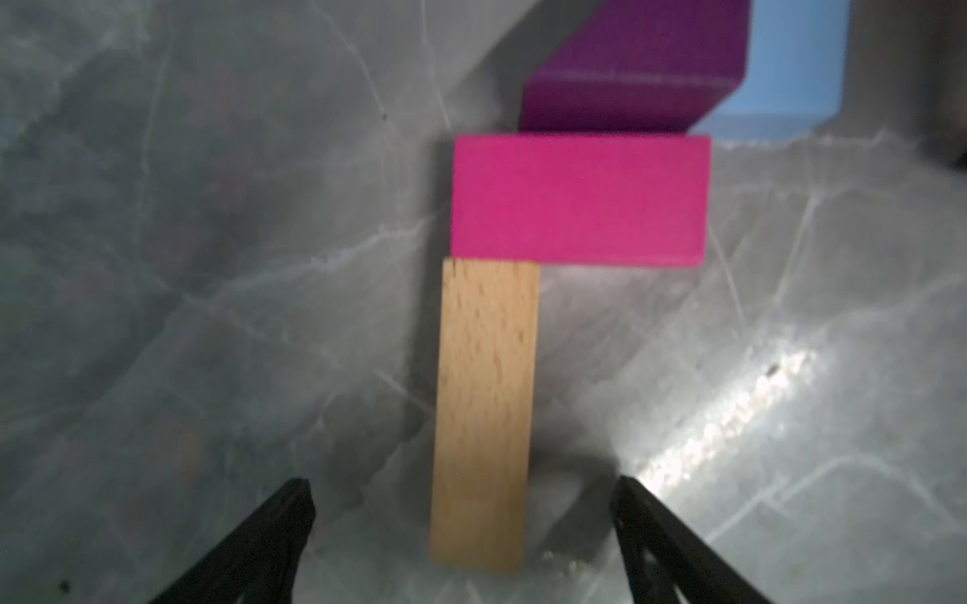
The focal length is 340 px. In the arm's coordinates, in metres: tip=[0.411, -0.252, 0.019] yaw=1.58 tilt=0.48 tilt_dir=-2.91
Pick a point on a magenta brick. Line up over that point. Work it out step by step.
Magenta brick: pixel (575, 199)
Where the gripper would land: (470, 494)
Error right in the image ≈ 0.028 m
Error up in the image ≈ 0.073 m
Image right, in the arm's axes = (cos(yaw), sin(yaw)) = (cos(1.58), sin(1.58)) = (-0.009, 1.000)
Image up, in the arm's axes = (-sin(yaw), cos(yaw)) = (-1.000, -0.009)
Move = error right · image right + error up · image up = 0.028 · (-0.009, 1.000) + 0.073 · (-1.000, -0.009) = (-0.073, 0.027) m
New position = tip + move = (0.411, -0.252) + (-0.073, 0.027) = (0.338, -0.225) m
Distance to move = √((-0.073)² + 0.027²) = 0.078 m
Lined up already (within 0.02 m)? 0.078 ≥ 0.02, so no
